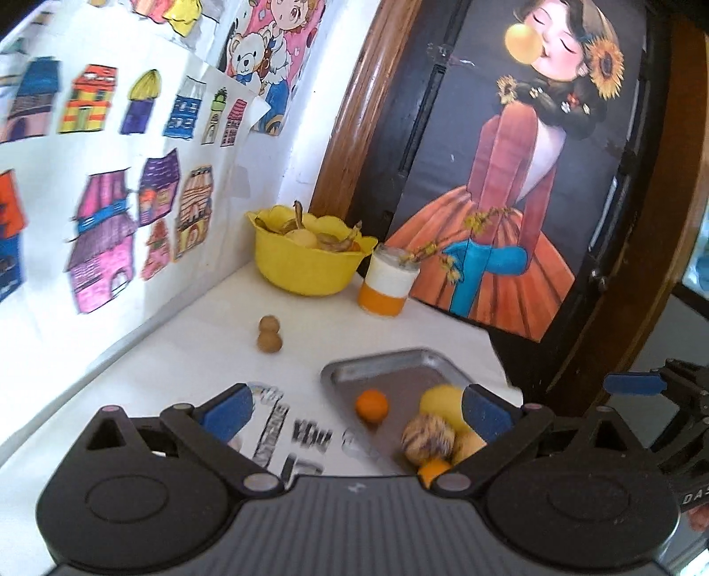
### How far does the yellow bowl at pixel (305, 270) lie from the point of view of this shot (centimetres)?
Around 46.9 centimetres.

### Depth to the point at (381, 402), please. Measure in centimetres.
Around 32.0 centimetres.

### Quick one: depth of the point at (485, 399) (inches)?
Around 4.5 inches.

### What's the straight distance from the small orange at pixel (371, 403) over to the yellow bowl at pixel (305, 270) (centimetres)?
Around 23.0 centimetres.

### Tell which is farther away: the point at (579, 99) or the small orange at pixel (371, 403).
The point at (579, 99).

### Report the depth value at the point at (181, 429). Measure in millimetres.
Around 78 millimetres.

